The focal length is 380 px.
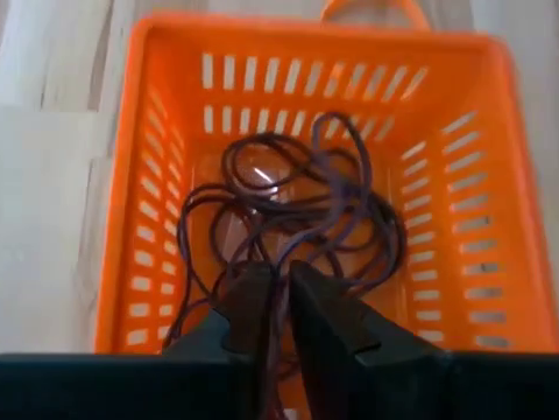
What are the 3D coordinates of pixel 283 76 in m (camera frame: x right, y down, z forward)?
(0.001, -0.044, 0.126)

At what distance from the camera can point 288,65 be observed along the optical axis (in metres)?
0.122

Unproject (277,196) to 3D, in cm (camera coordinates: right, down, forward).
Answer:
(-0.1, -0.5, 15.2)

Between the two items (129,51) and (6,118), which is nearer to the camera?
(129,51)

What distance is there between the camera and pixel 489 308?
115 millimetres

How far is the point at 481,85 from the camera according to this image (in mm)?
123

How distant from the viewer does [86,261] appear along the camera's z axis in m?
0.139

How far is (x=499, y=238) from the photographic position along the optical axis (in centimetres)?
11.4

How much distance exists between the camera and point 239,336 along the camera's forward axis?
62mm

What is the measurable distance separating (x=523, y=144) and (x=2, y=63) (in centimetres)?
19.9

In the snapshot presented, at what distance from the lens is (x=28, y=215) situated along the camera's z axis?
0.140m

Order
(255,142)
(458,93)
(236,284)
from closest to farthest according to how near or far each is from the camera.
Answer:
1. (236,284)
2. (458,93)
3. (255,142)

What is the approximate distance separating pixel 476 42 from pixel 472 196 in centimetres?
4.7

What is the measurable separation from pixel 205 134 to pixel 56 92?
0.069 metres

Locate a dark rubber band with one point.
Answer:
(276,338)

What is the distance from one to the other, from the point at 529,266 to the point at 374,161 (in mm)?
73

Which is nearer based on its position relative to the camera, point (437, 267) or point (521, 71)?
point (437, 267)

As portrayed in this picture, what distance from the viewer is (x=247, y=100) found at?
0.136 meters
